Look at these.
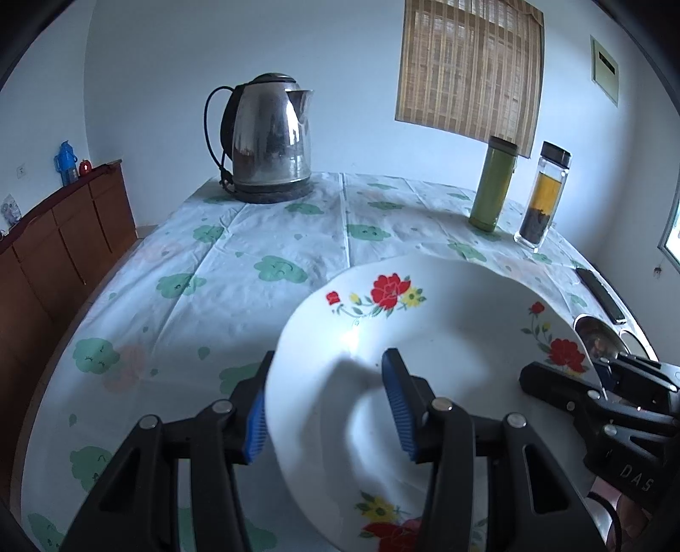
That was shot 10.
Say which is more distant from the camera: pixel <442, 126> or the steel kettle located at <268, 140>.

pixel <442, 126>

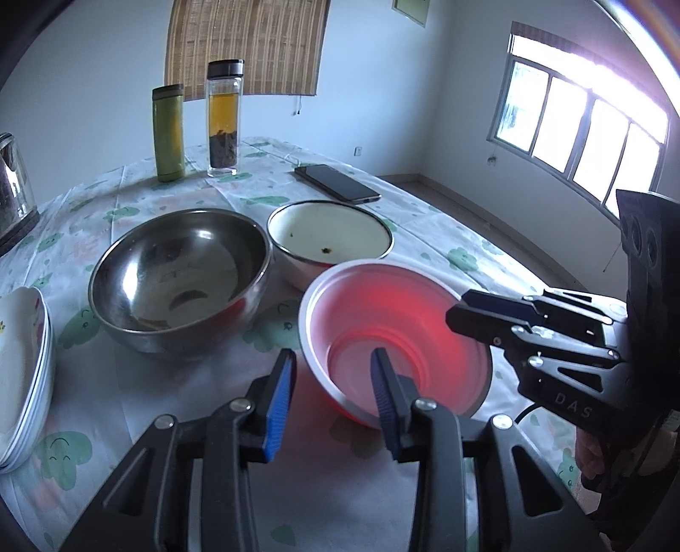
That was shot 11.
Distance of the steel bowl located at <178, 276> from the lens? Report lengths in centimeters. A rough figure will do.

18 cm

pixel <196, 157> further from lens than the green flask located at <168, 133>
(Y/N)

Y

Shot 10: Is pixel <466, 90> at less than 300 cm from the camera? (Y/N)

Y

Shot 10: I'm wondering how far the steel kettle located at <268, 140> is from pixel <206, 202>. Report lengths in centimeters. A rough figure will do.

17 cm

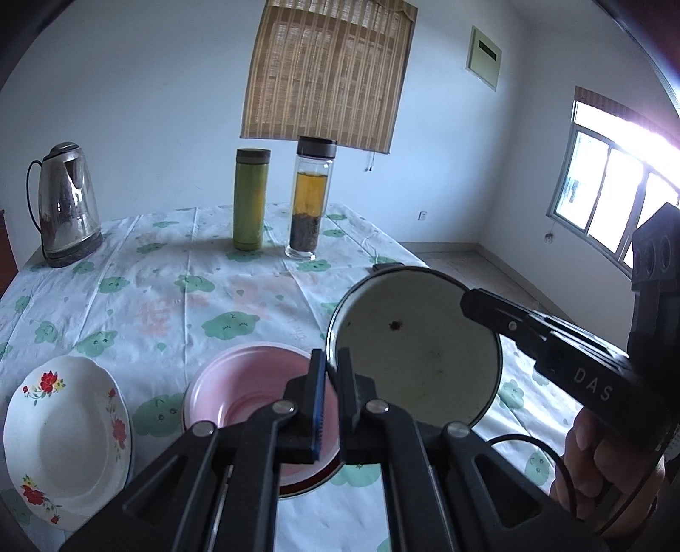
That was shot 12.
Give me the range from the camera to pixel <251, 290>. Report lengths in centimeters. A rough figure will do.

37 cm

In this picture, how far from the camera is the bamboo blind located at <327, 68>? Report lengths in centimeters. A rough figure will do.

132 cm

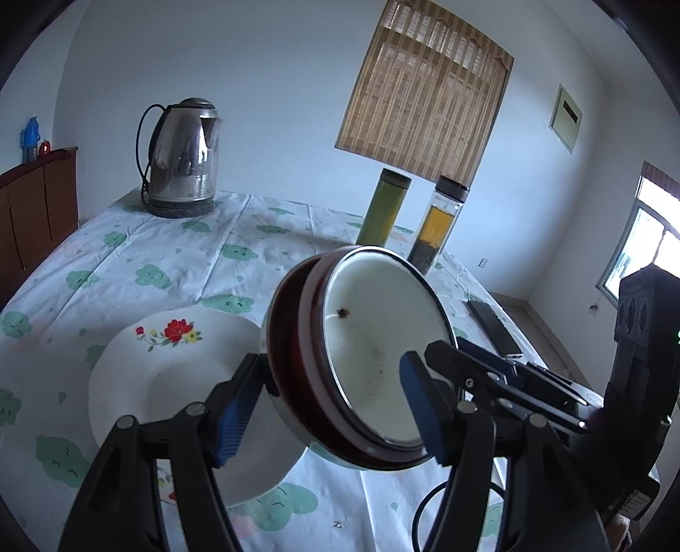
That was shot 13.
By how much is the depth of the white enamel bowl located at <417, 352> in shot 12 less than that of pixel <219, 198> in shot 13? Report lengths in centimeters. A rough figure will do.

43 cm

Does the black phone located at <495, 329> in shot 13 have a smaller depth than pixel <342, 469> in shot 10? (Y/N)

N

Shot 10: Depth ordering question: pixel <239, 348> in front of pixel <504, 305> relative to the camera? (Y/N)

N

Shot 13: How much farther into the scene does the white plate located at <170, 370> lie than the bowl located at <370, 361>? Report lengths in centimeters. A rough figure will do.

3 cm

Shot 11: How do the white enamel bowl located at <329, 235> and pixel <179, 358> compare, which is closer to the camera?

pixel <179, 358>

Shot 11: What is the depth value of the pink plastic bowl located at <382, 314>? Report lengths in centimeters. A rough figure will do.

18 cm

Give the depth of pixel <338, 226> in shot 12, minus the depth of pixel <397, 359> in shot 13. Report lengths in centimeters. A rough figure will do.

47 cm

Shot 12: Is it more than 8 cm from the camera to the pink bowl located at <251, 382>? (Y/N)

Y

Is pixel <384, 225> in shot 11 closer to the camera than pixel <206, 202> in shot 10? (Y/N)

Y

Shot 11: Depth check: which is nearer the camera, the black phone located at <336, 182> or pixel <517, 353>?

pixel <517, 353>

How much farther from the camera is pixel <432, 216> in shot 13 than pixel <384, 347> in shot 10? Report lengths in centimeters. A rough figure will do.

32 cm

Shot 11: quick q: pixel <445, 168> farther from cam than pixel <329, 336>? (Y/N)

Y

